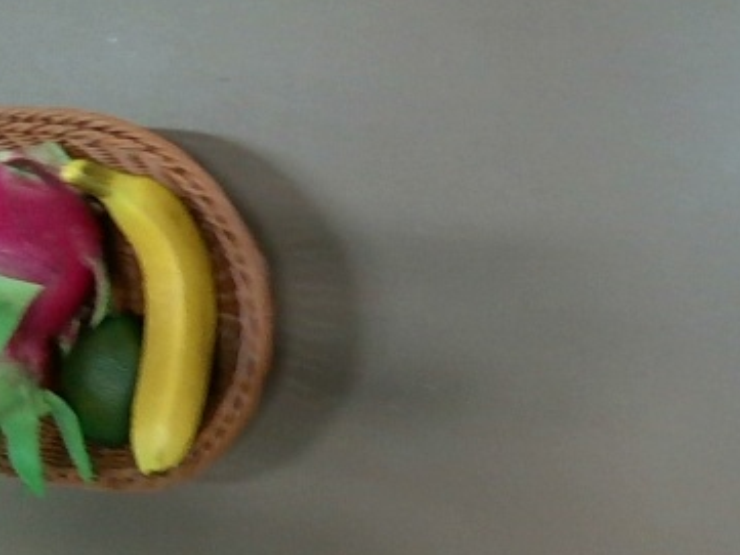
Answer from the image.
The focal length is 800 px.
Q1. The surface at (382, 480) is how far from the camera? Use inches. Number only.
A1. 21.9

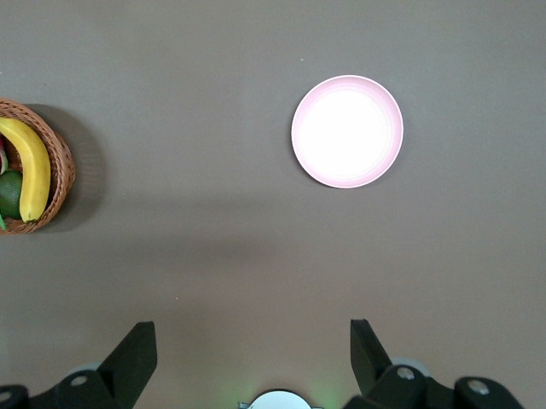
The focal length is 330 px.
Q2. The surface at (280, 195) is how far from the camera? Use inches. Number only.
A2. 24.9

